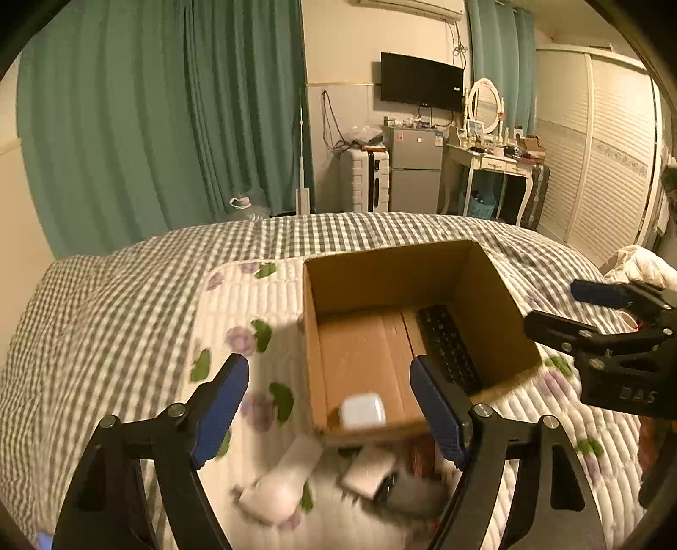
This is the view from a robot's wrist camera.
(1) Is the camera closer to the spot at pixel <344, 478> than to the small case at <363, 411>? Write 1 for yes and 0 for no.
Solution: 1
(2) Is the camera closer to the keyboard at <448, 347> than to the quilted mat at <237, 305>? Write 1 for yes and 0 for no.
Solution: 1
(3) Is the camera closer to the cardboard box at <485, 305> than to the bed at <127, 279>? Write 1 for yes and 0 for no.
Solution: 1
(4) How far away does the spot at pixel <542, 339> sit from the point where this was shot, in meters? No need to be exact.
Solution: 0.11 m.
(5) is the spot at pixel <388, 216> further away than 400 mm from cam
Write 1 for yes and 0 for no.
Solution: 1
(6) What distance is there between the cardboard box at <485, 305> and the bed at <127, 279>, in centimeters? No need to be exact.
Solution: 54 cm.
